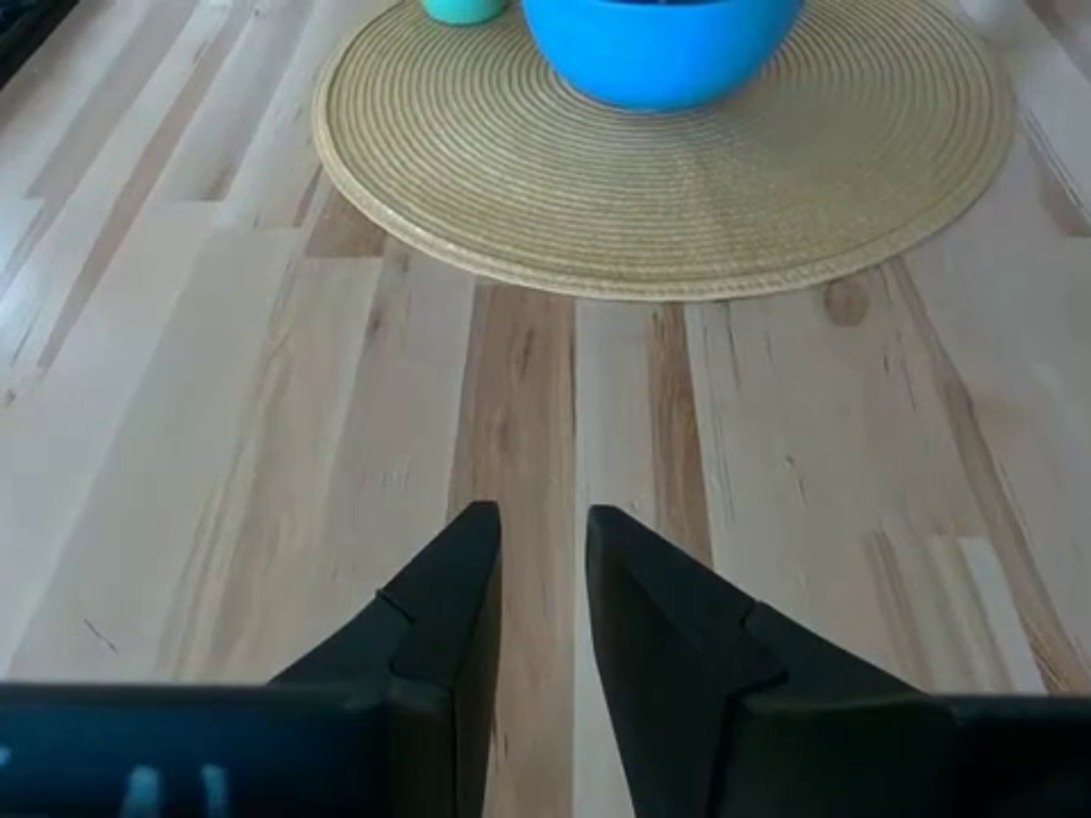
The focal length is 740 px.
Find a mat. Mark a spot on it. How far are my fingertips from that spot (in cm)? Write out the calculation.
Where the fingertips would meet: pixel (557, 546), depth ≈ 11.0 cm
Mat: pixel (669, 169), depth ≈ 36.0 cm
Forward = object depth − fingertip depth = 36.0 − 11.0 = 25.0 cm
Right of the fingertips ≈ 7.8 cm
Down from the fingertips ≈ -14.1 cm
Distance = √(forward² + right² + down²) = √(25.0² + 7.8² + (-14.1)²) = 29.7 cm
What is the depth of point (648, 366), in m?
0.287
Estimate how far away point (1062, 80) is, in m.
0.383
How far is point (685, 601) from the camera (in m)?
0.075
